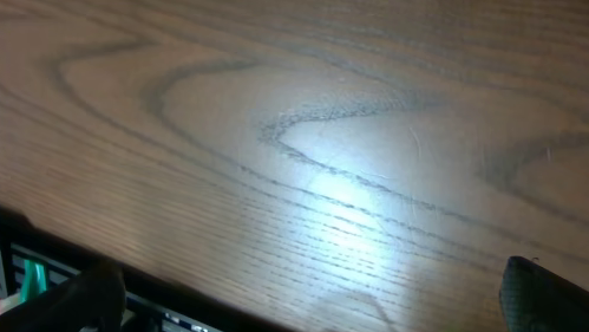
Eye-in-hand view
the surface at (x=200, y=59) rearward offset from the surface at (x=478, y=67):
59 millimetres
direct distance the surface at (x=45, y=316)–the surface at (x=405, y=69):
196 millimetres
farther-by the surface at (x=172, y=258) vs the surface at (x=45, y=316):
255 millimetres
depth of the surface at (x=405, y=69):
213 millimetres
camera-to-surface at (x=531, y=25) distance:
184 millimetres
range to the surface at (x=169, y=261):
330 millimetres
